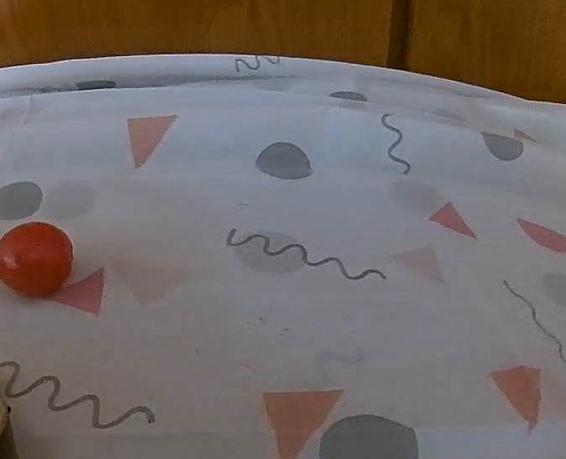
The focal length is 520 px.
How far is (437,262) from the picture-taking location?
0.23 meters

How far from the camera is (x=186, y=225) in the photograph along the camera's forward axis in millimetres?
227

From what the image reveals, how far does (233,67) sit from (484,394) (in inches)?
11.94

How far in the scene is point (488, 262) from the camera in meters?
0.24

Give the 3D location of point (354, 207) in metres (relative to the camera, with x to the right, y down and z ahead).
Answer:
(0.036, -0.012, 0.254)

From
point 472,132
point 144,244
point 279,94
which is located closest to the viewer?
point 144,244

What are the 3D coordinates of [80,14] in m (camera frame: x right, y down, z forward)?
(-0.144, -0.182, 0.371)

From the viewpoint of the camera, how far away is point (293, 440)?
0.14 meters

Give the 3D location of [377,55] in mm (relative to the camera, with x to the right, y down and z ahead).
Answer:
(87, -150, 422)

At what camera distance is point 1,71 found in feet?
1.19

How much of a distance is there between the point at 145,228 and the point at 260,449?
0.12 meters

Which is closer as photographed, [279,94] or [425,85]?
[279,94]

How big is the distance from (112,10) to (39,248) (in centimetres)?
27.7

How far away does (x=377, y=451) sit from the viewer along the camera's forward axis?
0.14 meters

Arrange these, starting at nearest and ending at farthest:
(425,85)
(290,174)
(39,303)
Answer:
(39,303), (290,174), (425,85)

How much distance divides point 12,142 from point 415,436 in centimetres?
23.9

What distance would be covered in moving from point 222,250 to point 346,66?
252 millimetres

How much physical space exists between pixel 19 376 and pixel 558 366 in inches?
7.93

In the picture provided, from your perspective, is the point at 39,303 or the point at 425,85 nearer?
the point at 39,303

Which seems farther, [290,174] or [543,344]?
[290,174]

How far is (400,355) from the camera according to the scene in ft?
0.57

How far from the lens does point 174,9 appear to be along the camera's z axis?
15.06 inches

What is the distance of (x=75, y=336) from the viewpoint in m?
0.16
